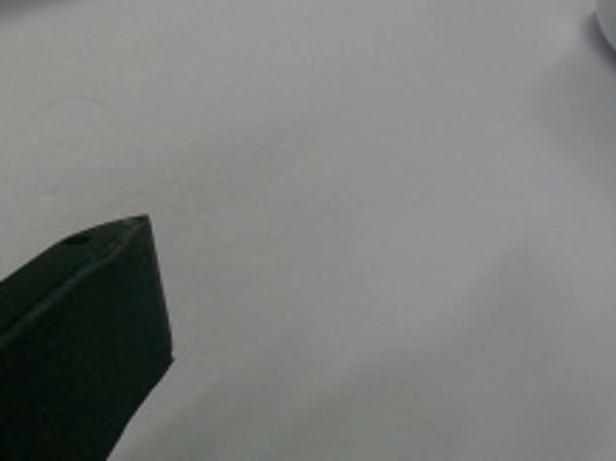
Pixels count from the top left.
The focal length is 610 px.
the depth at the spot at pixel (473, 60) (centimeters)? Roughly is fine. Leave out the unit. 19
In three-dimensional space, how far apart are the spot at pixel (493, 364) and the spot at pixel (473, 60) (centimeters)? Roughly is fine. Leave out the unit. 10
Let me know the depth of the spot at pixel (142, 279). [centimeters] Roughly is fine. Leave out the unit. 9
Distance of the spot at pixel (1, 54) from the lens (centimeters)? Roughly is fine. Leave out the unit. 17
